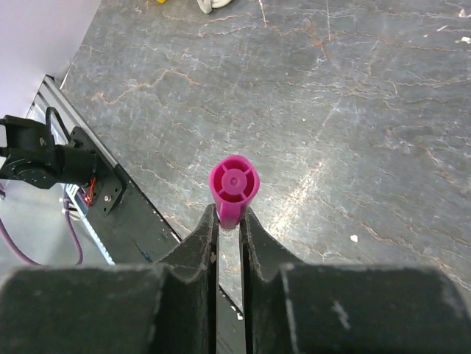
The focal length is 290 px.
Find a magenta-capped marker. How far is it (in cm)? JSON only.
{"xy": [234, 181], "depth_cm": 7.8}
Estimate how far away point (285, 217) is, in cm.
32.0
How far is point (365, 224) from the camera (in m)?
0.277
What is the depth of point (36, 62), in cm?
63.4
